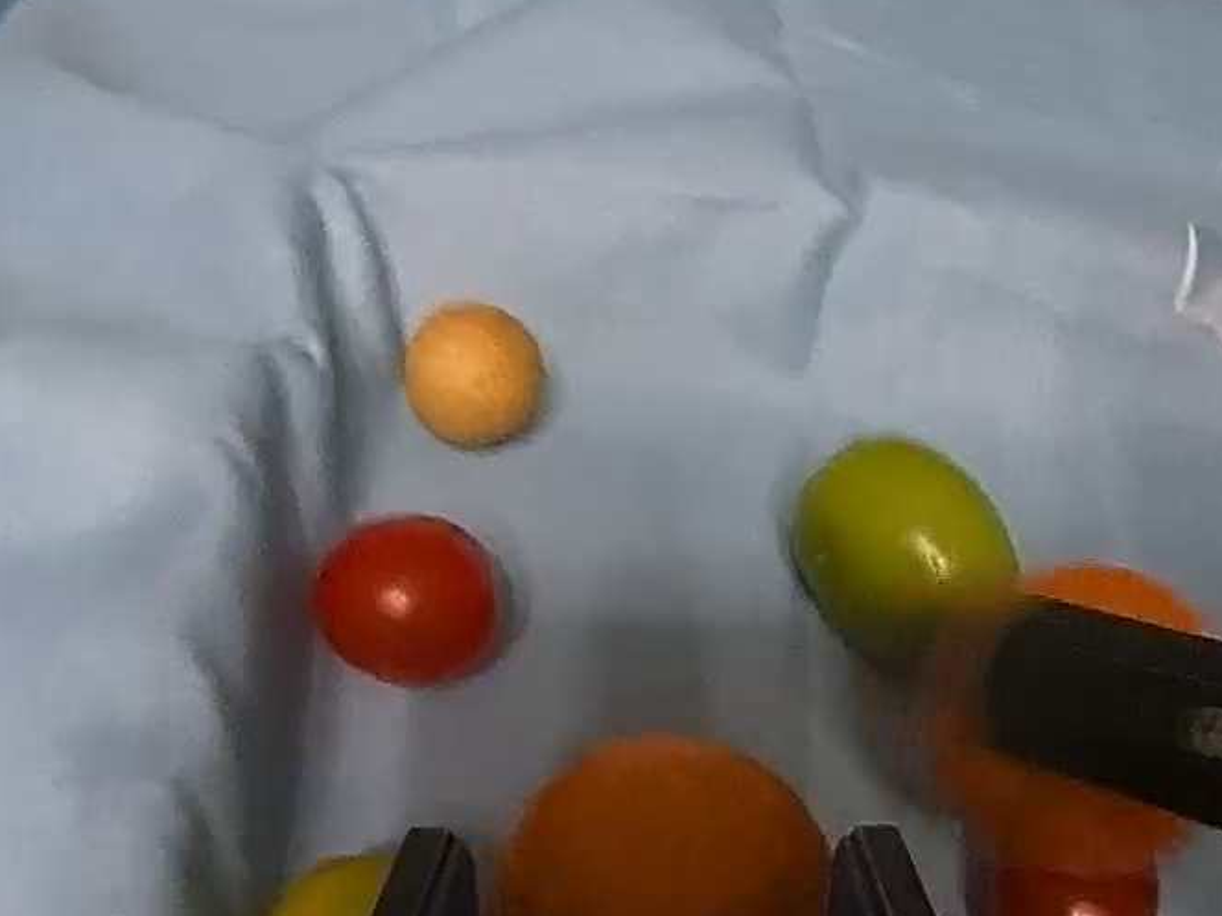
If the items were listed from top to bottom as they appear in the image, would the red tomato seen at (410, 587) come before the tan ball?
no
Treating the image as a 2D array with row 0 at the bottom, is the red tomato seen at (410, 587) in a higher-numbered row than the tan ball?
no
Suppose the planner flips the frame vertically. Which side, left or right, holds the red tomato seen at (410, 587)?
left
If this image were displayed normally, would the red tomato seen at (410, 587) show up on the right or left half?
left
